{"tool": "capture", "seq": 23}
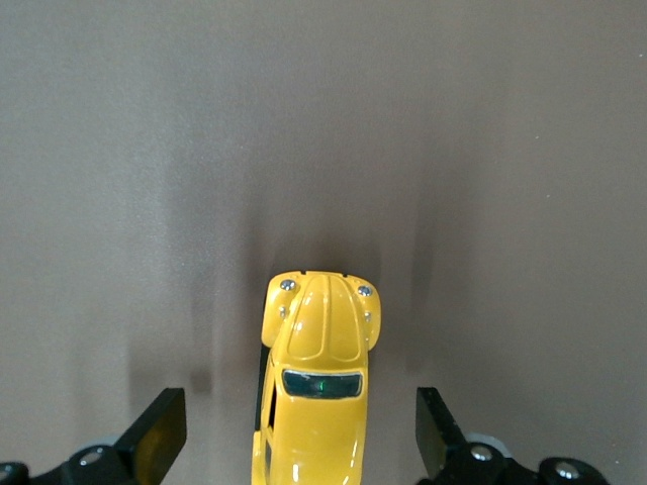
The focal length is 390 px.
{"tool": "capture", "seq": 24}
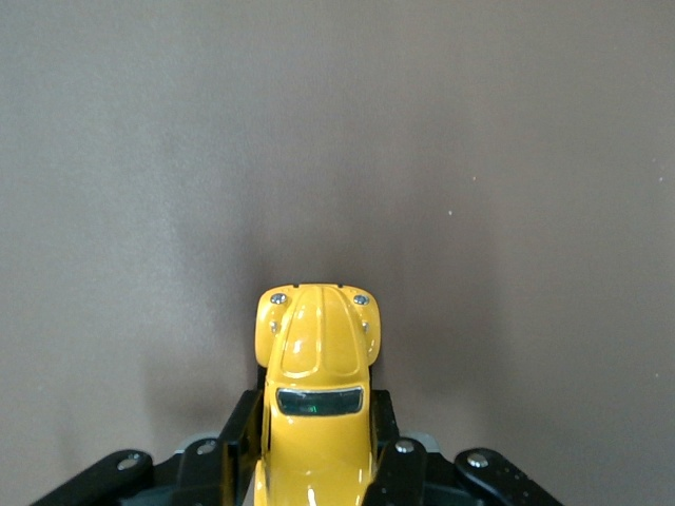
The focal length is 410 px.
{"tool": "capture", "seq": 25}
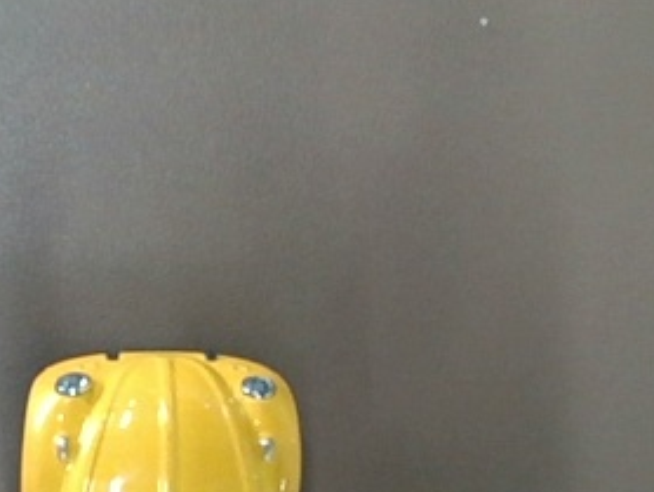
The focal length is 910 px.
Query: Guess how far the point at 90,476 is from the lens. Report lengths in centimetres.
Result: 13.7 cm
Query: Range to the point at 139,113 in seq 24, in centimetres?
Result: 15.7 cm
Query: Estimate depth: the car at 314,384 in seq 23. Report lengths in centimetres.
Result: 14.3 cm
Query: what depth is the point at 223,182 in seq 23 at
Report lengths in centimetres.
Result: 16.3 cm
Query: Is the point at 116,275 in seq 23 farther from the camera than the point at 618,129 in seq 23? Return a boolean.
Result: false
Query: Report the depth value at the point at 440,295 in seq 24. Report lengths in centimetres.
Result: 17.7 cm
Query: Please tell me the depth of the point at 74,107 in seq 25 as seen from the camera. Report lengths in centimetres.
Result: 16.2 cm
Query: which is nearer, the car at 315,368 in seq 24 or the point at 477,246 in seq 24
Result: the car at 315,368 in seq 24
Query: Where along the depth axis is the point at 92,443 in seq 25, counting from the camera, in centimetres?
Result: 13.9 cm
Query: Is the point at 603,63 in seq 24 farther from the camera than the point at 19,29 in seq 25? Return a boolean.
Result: true
